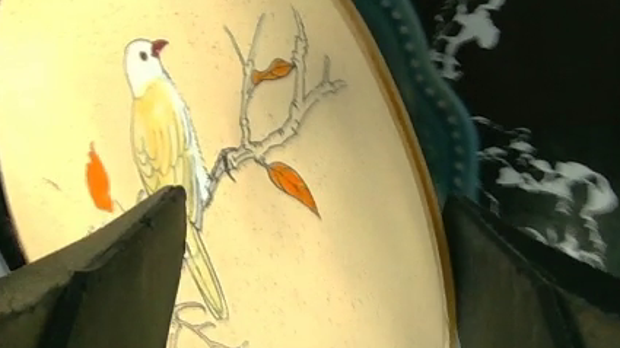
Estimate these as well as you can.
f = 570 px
[request] Would you say the teal plate at pixel column 434, row 104 sits to the left of the claw?
[reply] no
[request] Relative to the cream plate at pixel column 238, row 155, is the gripper positioned on the left or the right in this image?
[reply] right
[request] Suppose the gripper extends 0.57 inches forward. Do the fingertips end up short of the point level with the cream plate at pixel column 238, row 155?
[reply] yes
